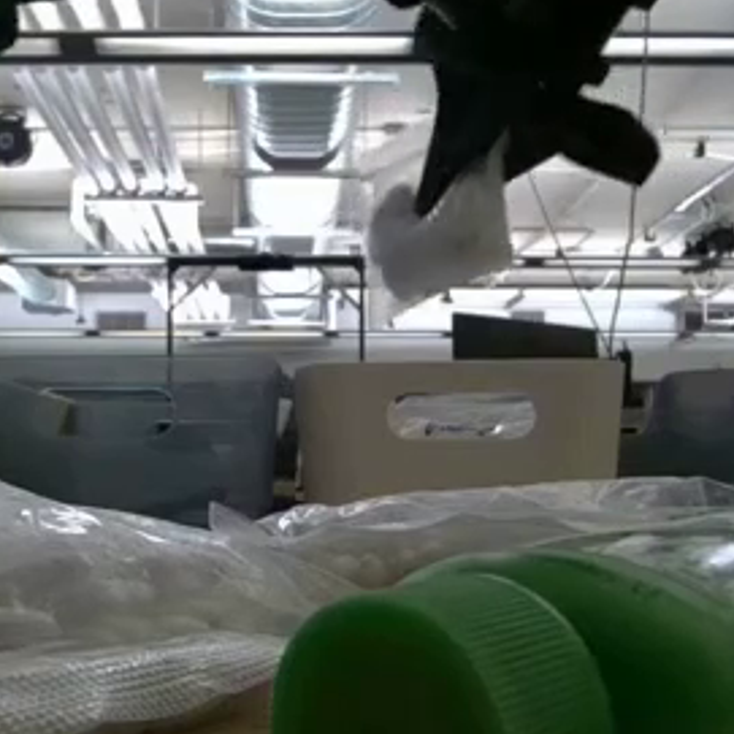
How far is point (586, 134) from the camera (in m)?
0.468
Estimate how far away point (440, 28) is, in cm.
48.0
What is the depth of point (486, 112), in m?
0.411
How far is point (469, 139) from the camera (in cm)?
41.9
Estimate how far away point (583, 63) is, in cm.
41.6
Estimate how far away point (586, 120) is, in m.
0.462
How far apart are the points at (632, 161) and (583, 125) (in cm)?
3.2
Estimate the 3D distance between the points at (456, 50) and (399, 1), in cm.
3.7
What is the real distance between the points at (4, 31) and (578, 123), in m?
0.340
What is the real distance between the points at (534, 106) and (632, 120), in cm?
5.0
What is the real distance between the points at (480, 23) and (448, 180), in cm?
7.2
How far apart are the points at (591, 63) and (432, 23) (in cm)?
9.9
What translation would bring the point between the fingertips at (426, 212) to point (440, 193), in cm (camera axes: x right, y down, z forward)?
0.5, -0.7, -1.3
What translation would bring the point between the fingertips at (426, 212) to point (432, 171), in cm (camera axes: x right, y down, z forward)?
0.1, -1.8, -1.1
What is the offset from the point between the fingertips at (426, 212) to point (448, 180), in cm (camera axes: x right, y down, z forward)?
0.8, -1.3, -1.7
